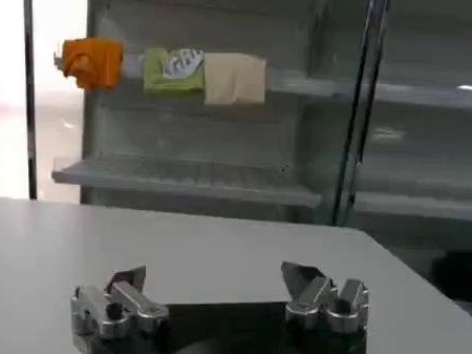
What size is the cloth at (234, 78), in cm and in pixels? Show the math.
Physical size: about 18.6 cm
Edge pixels: (205, 78), (264, 78)
Size in the image = 264 - 205 = 59 px
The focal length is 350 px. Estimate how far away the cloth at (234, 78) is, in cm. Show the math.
Depth = focal length * physical size / size in the image = 350 * 18.6 / 59 = 110.3 cm
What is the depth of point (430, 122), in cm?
146.0
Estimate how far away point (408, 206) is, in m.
1.198
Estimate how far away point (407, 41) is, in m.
1.398
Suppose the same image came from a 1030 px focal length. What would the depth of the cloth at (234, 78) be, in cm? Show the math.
Depth = focal length * physical size / size in the image = 1030 * 18.6 / 59 = 324.7 cm
